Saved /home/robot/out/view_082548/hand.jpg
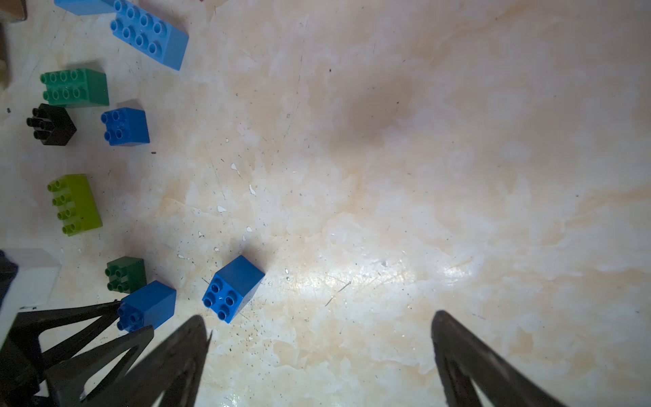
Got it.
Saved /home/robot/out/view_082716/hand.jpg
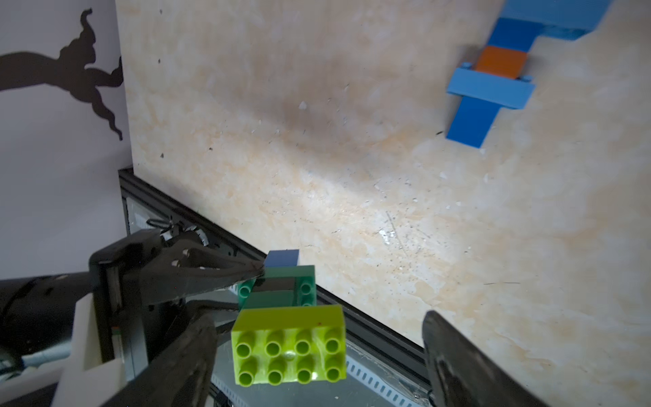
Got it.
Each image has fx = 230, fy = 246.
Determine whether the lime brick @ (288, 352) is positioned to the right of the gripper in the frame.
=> no
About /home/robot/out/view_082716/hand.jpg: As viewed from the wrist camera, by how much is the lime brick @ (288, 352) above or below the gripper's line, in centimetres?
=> down by 4.2 cm
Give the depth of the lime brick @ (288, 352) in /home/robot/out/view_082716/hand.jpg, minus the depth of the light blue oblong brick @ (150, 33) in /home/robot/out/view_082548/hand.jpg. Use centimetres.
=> -7.7 cm
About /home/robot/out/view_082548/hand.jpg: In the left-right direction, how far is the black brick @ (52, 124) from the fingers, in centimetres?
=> left by 29.9 cm
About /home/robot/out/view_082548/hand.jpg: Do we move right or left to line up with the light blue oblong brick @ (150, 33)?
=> left
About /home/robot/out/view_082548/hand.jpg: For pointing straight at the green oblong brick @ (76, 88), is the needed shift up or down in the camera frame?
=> up
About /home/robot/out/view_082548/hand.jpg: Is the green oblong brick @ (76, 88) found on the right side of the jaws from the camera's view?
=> no
